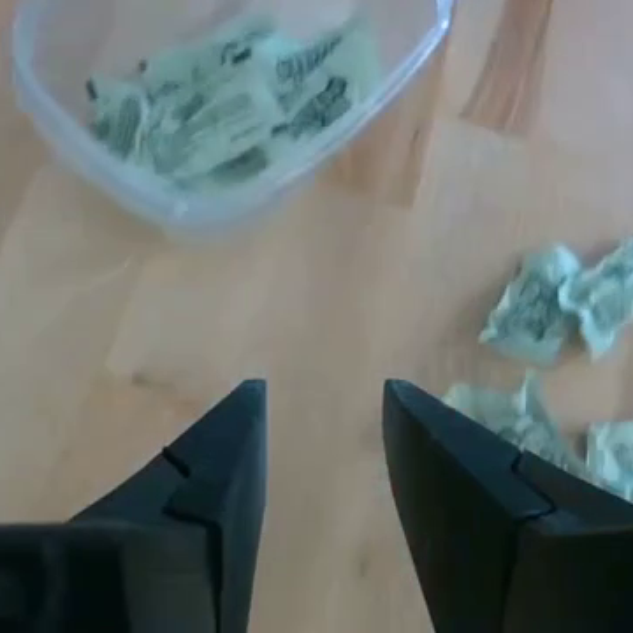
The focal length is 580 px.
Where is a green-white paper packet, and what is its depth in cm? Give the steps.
Location: (526, 331)
Edges: (506, 287), (571, 319)
Size in the image = √((571 − 506)² + (319 − 287)²) = 72 px
Physical size ≈ 2.5 cm
Distance from the camera = focal length × physical size ÷ size in the image = 580 × 2.5 ÷ 72 = 20.1 cm
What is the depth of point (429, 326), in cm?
20.3
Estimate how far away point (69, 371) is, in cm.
18.1
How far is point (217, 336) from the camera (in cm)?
19.1
